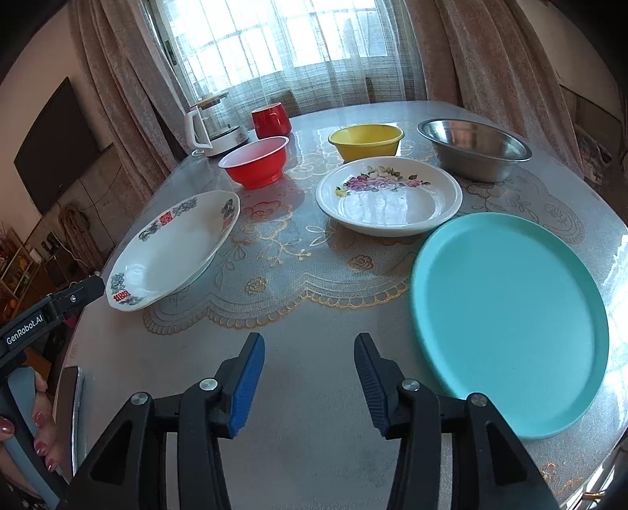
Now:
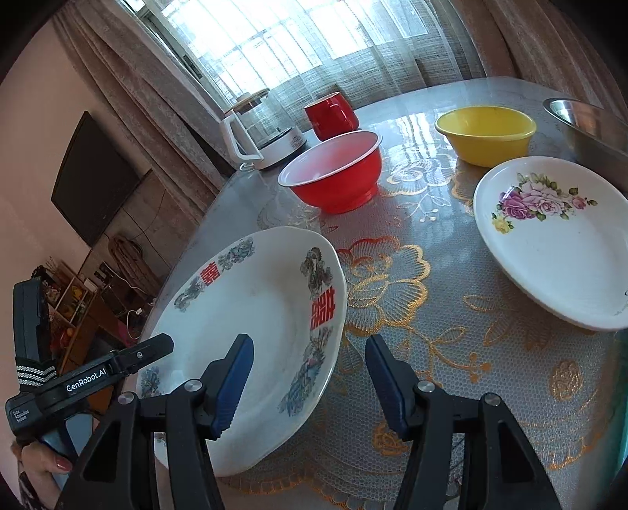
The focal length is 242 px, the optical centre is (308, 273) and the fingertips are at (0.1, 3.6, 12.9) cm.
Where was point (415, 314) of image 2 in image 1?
[277, 234]
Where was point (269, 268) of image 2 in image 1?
[204, 214]
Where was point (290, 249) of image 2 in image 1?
[218, 202]
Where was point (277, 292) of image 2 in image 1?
[206, 227]
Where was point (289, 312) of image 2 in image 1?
[210, 237]
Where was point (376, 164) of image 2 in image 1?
[281, 158]
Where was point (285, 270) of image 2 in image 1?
[213, 214]
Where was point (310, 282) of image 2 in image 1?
[224, 216]
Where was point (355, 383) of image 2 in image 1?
[240, 264]
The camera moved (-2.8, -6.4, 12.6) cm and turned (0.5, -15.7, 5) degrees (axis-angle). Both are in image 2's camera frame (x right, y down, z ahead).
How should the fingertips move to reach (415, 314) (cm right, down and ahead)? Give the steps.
Same point in image 1: (277, 234)
Lens distortion: small
Without the rotation = (277, 234) rotated by (-0.5, 15.7, -5) degrees = (340, 236)
Parallax in y = 236 - 314 = -78 px
Pixels from centre = 236 - 273 = -37 px
Depth = (focal length * move down - pixels from centre * move ahead) / parallax = (242 * (-6.4) - (-37) * 12.6) / (-78) = (-1548.8 - (-466.2)) / (-78) = -1082.6 / (-78) = 13.9 cm
Right of the camera ≈ 6.7 cm
Down from the camera ≈ 2.5 cm
From the fingertips = (right, down, depth) - fingertips = (6.7, 2.5, 13.9) - (0.1, 3.6, 12.9) = (6.6, -1.1, 1.0) cm
Would the fingertips close on that exact spot? no
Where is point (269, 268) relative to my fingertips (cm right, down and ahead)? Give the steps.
Same point in image 1: (204, 214)
Lens distortion: too large to triangulate
Depth by eye ≈ 19.6 cm
Right of the camera = (x - centre x) * depth / focal length = (269 - 308) * 19.6 / 242 = -3.2 cm
Down from the camera = (y - centre y) * depth / focal length = (268 - 273) * 19.6 / 242 = -0.4 cm
From the fingertips = (right, down, depth) - fingertips = (-3.2, -0.4, 19.6) - (0.1, 3.6, 12.9) = (-3.3, -4.0, 6.7) cm
Would the fingertips close on that exact spot? no
